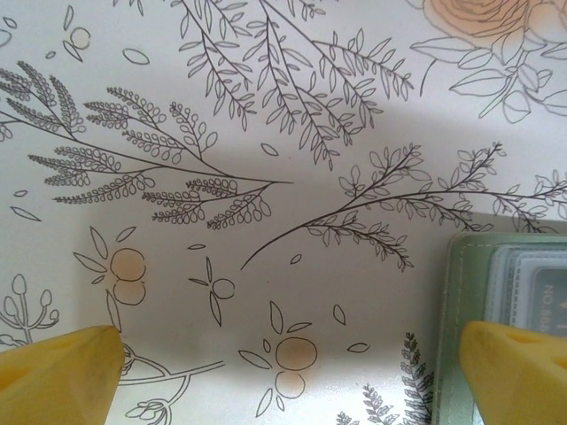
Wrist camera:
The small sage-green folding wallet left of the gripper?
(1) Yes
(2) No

(2) No

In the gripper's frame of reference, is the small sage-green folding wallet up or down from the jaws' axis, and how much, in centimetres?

1.1cm up

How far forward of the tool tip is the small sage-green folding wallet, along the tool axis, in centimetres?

1.2cm

